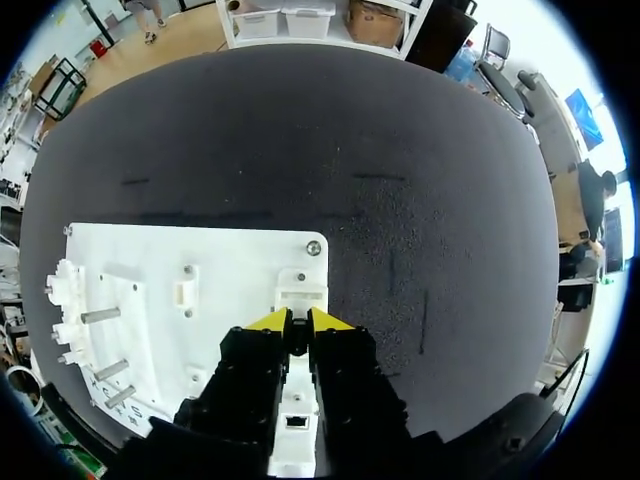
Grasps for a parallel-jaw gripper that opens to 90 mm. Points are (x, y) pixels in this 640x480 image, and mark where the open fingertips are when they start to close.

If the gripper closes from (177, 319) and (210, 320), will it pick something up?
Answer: No

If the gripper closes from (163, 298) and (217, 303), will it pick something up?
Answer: Yes

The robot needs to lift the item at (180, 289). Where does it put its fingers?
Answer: [[170, 295], [208, 300]]

